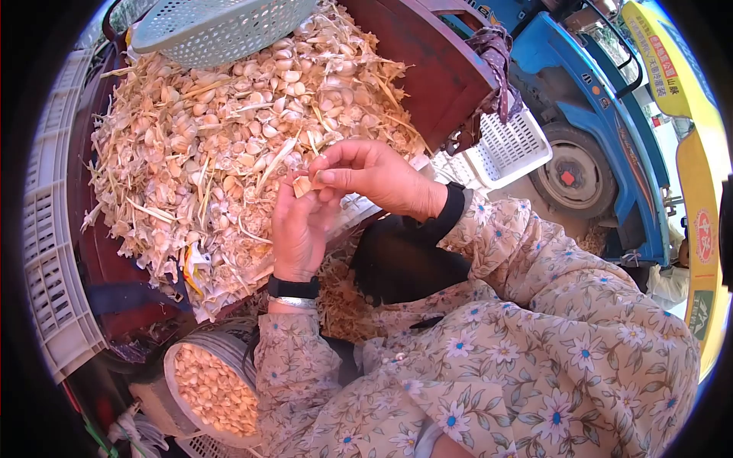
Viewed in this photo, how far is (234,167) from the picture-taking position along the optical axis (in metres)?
0.28

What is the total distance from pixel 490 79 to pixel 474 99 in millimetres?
33

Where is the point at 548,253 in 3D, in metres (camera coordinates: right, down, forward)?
(0.183, 0.022, 0.207)

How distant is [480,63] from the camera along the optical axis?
0.19 m

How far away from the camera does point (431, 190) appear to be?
0.24 meters

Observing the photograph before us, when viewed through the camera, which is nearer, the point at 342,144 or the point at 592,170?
the point at 342,144

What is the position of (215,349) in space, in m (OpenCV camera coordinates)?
(-0.332, 0.235, 0.342)

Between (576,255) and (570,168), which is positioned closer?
(576,255)

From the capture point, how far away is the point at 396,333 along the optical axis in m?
0.38

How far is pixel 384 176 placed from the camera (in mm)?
223

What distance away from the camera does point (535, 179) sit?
91.5 centimetres

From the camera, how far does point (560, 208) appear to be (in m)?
0.92

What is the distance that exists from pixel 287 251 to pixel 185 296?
20.4 cm

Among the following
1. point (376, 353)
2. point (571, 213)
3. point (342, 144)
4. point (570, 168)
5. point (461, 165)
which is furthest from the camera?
point (571, 213)

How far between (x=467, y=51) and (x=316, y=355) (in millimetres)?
387

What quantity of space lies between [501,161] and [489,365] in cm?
92.9

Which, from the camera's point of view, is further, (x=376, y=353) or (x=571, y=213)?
(x=571, y=213)

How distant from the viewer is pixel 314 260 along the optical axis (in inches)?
10.87

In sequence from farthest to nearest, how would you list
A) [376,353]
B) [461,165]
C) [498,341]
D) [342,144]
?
[461,165], [376,353], [342,144], [498,341]

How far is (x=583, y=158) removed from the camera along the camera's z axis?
64.7 centimetres

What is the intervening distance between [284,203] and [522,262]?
28.1 cm

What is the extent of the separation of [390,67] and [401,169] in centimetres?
18.8

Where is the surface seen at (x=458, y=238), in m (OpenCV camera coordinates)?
(0.084, 0.005, 0.244)
